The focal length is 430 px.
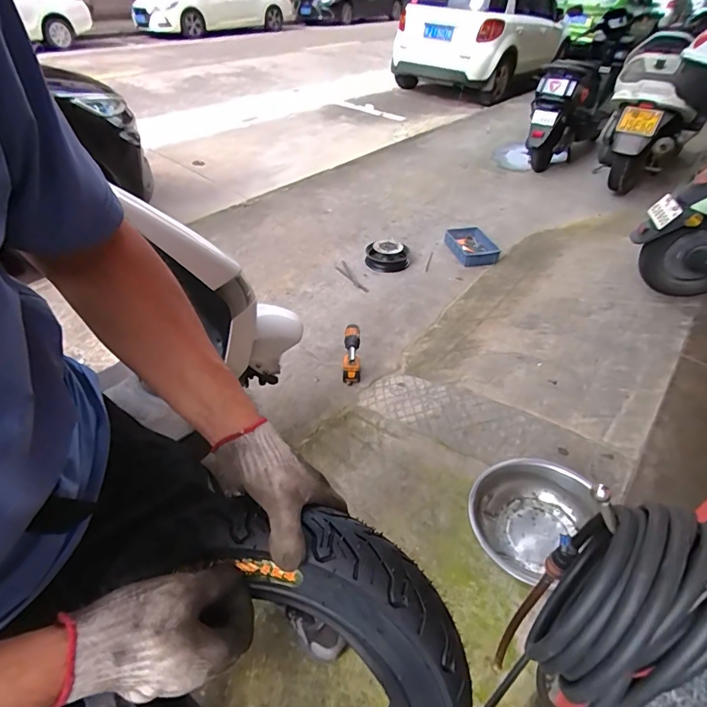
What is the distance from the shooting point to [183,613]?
30.6 centimetres

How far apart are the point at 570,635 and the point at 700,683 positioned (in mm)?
188

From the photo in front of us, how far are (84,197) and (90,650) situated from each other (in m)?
0.30

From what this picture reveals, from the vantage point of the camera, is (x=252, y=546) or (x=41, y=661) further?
(x=252, y=546)

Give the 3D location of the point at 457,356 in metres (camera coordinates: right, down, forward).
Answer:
(0.488, 0.016, 2.041)

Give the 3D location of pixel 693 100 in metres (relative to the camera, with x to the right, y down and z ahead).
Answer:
(1.379, -1.023, 1.764)

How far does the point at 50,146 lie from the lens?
266mm

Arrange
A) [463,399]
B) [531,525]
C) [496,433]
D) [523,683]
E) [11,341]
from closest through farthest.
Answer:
1. [11,341]
2. [523,683]
3. [531,525]
4. [496,433]
5. [463,399]

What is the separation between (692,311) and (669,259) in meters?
0.34

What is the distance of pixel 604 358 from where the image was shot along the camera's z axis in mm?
1783

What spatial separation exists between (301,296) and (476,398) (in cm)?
130.1

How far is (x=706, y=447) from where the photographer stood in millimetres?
1407

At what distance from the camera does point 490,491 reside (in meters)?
1.26

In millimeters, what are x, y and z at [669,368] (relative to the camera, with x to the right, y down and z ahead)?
(1275, 63, 1748)

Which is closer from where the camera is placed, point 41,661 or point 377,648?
point 41,661

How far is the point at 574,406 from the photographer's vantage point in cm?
164.7

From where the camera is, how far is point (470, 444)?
1.52m

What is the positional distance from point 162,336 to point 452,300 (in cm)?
228.2

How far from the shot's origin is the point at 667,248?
2.02 m

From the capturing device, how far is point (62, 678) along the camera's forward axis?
0.26m

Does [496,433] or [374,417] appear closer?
[496,433]

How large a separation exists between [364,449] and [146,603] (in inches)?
51.06

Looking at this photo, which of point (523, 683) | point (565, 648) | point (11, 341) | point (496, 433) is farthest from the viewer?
point (496, 433)
